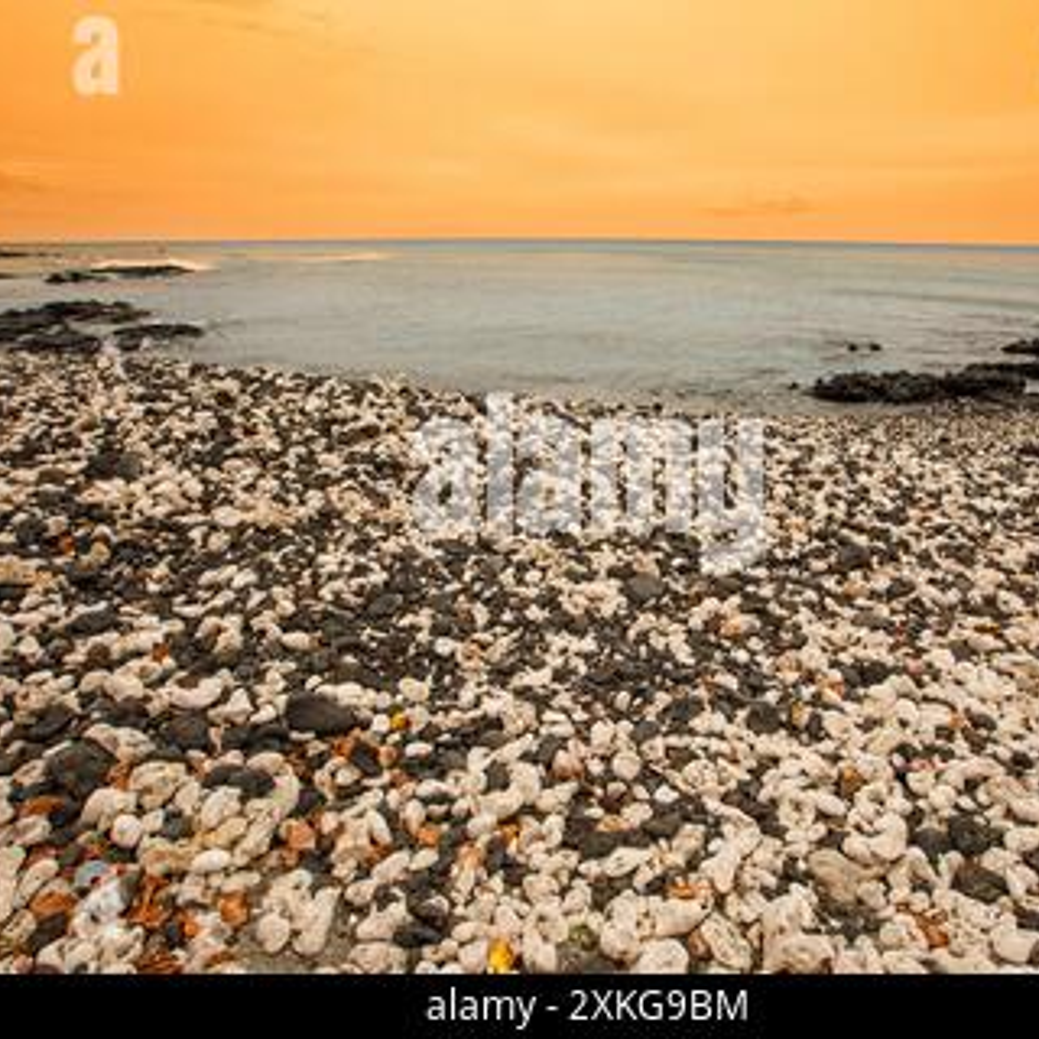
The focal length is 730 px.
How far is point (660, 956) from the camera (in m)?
4.04
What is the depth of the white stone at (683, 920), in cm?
423.8
